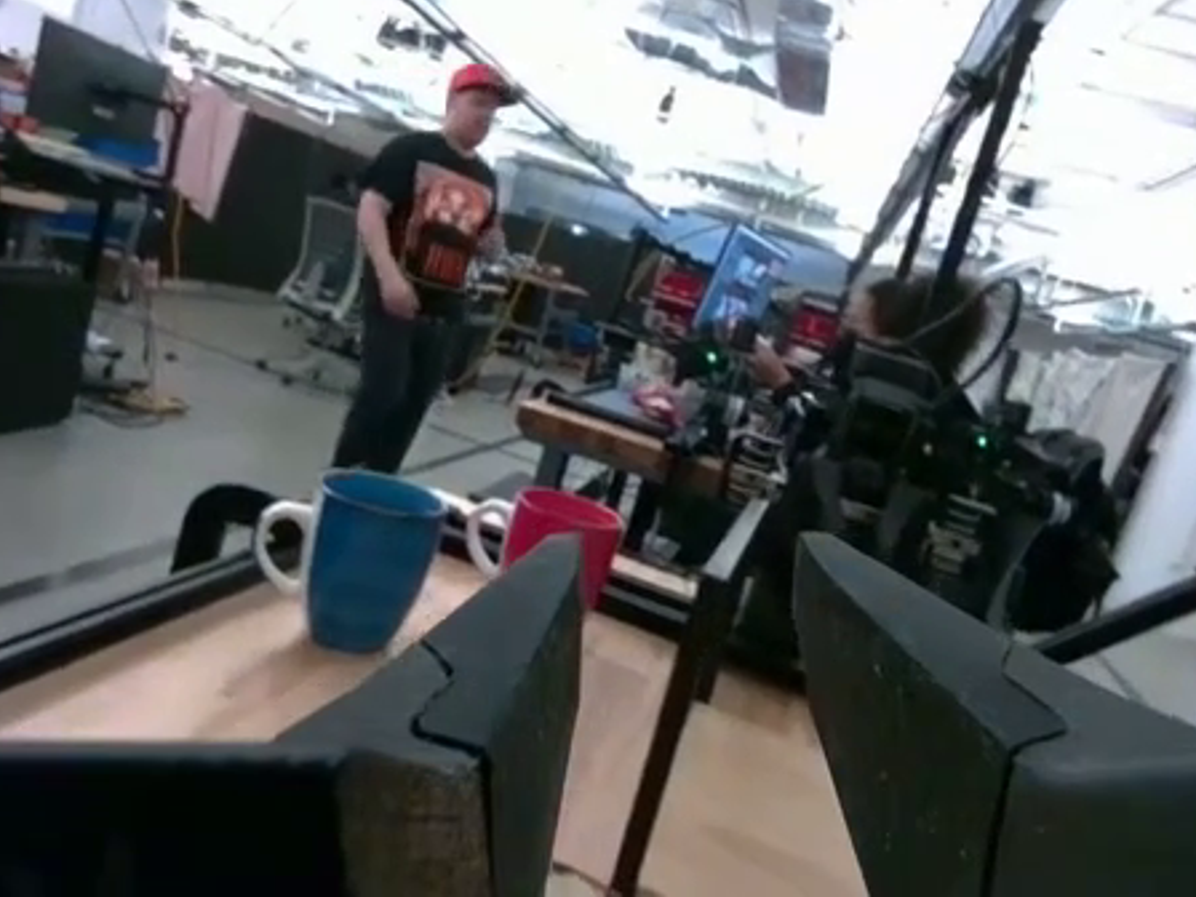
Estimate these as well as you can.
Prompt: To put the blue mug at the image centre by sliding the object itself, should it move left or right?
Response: Right.

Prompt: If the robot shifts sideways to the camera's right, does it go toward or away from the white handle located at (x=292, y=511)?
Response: Away from.

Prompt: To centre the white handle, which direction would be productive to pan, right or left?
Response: Left.

